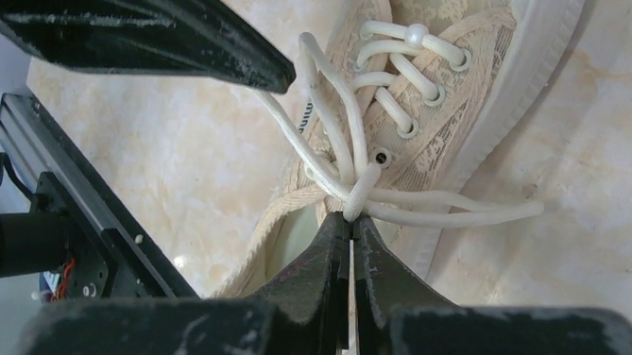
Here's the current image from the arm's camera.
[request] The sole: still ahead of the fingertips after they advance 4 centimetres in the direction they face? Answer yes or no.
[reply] yes
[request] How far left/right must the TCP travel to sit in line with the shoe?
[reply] right by 3.0 centimetres
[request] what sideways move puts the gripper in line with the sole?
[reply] right by 7.2 centimetres
